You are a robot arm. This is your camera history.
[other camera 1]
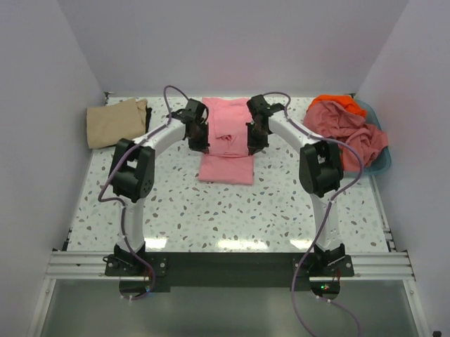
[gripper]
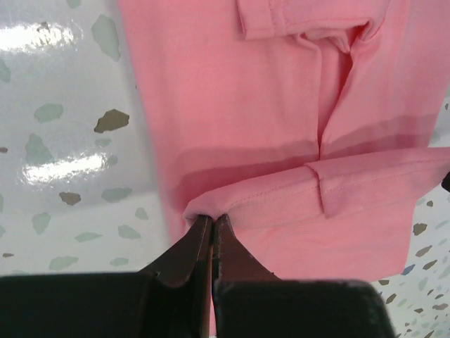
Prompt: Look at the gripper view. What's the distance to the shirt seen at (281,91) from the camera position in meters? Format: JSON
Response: {"value_m": 0.165}

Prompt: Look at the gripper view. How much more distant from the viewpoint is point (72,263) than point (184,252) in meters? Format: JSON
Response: {"value_m": 0.086}

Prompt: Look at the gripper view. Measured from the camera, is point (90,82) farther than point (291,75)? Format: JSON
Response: {"value": false}

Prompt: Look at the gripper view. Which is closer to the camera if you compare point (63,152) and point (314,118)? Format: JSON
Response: {"value": "point (63,152)"}

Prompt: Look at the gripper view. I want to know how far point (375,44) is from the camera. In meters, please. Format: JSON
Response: {"value_m": 0.158}

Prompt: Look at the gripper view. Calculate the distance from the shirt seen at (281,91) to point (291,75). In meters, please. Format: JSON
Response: {"value_m": 0.011}

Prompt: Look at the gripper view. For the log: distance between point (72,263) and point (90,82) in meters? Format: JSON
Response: {"value_m": 0.115}

